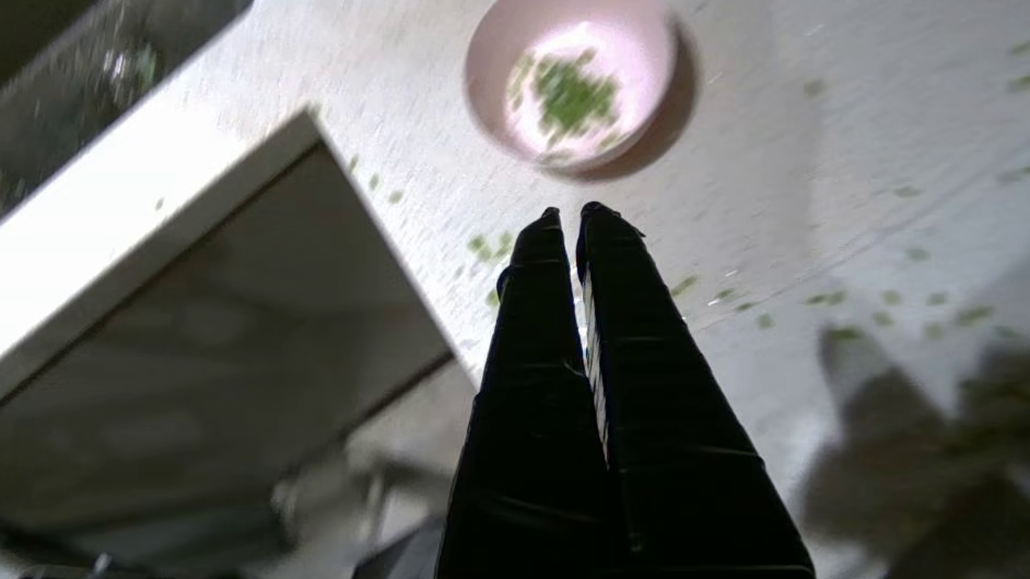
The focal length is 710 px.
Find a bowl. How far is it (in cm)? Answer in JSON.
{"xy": [574, 32], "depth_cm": 42.0}
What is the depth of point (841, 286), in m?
0.353
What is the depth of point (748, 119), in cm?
38.6
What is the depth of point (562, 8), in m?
0.409
